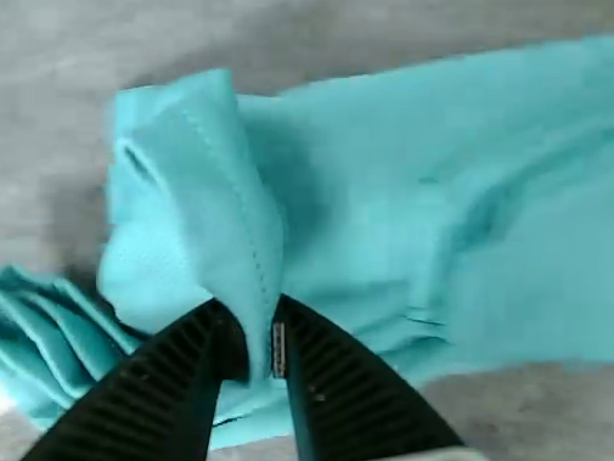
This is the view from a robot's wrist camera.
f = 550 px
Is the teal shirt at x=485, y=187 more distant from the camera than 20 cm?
nope

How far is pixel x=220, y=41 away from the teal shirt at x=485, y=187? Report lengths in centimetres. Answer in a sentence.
Pixel x=220, y=41 and the teal shirt at x=485, y=187 sit about 8.7 cm from each other.

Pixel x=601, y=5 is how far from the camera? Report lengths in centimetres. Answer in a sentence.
Pixel x=601, y=5 lies at roughly 16.0 cm from the camera.

